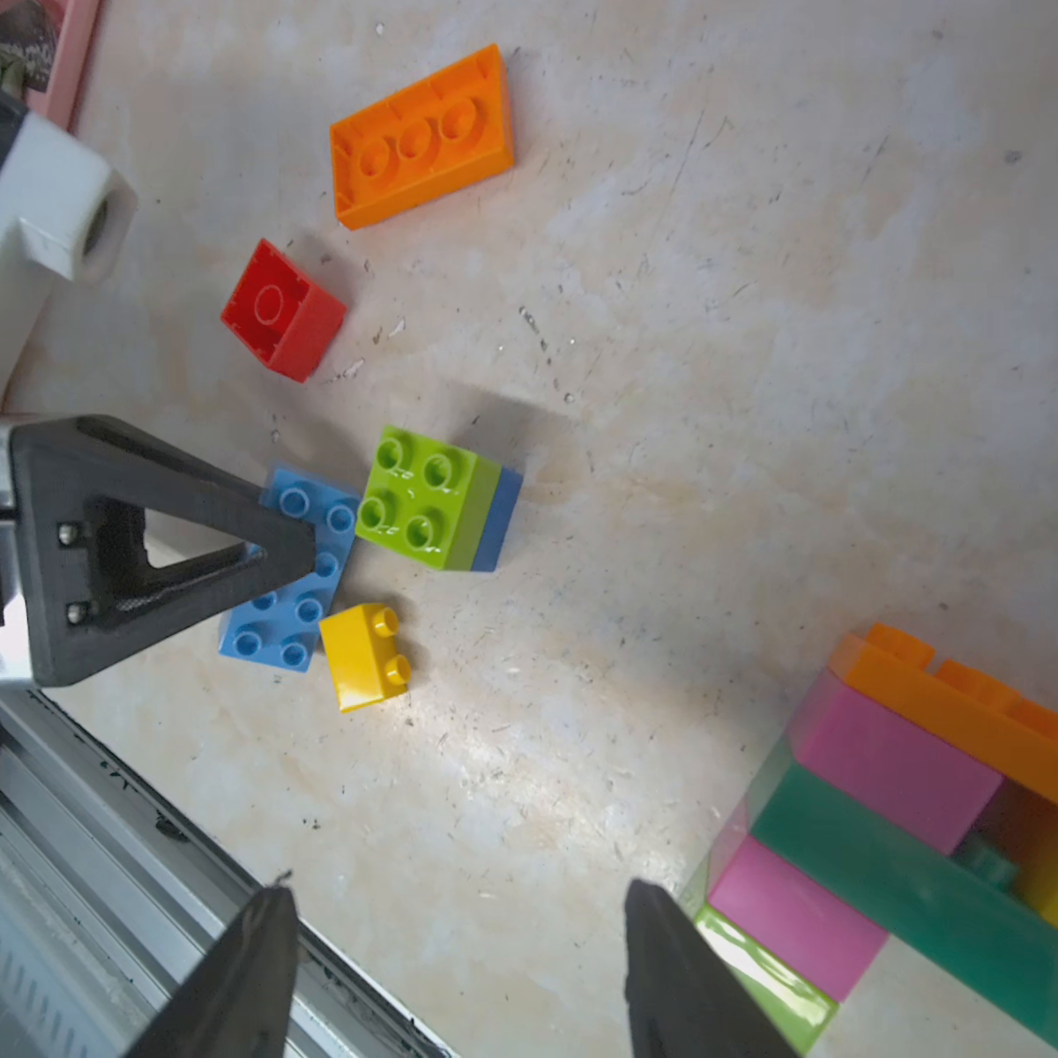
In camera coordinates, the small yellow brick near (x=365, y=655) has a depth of 0.198 m.
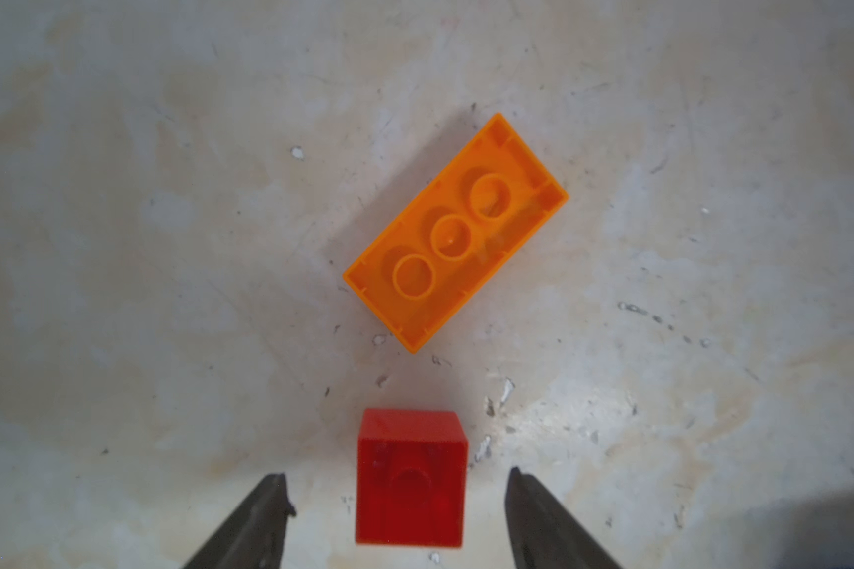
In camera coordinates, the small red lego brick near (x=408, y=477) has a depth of 0.097 m.
